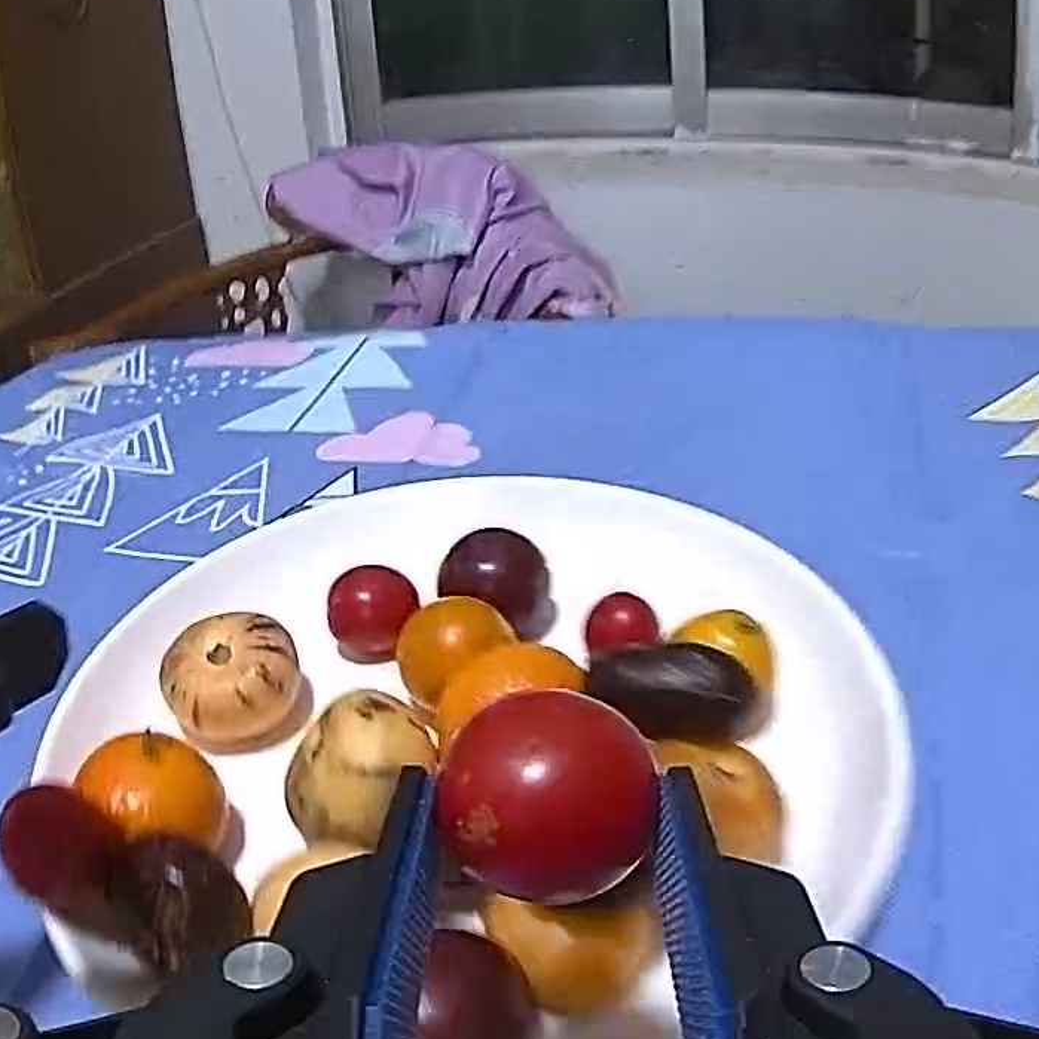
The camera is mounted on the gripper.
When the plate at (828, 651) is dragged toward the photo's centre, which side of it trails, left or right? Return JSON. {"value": "right"}
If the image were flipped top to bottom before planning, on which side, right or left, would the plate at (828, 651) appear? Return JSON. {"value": "right"}
